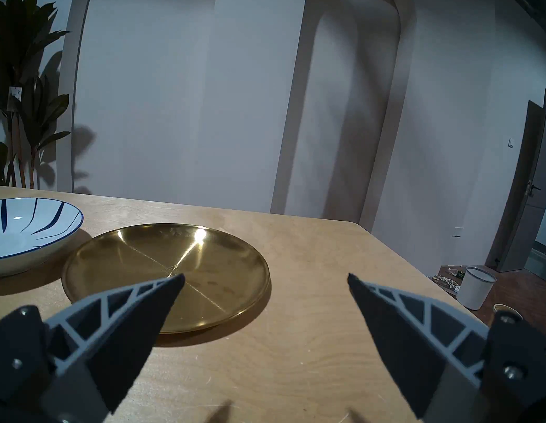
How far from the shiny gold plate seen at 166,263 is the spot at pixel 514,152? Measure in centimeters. It comes to 347.8 centimeters.
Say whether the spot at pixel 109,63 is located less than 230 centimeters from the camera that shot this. yes
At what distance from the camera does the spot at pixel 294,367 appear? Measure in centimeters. The depth is 20.0 centimeters.
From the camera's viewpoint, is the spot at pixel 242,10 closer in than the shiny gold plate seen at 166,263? no
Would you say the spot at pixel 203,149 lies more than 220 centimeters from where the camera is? no
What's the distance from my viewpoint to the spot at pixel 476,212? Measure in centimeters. It's 241.5 centimeters away.
